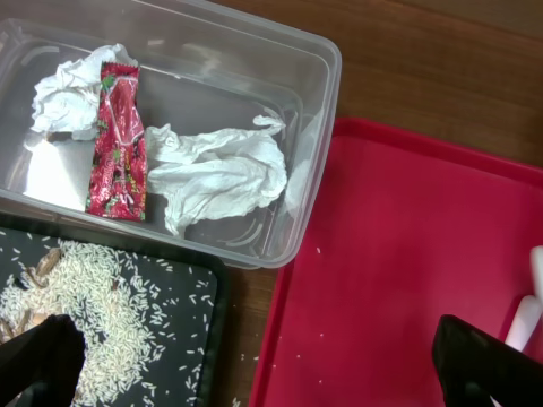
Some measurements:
The range from the camera to point 94,213 is 12.6 inches.
Judging by eye, point 524,102 is 16.9 inches from the camera.
Point 74,291 is at a depth of 12.3 inches.
Judging by eye, point 316,119 is 11.5 inches from the camera.
Along the camera's viewing axis, point 325,150 is 10.4 inches out.
The range from the camera to point 54,283 is 12.3 inches.
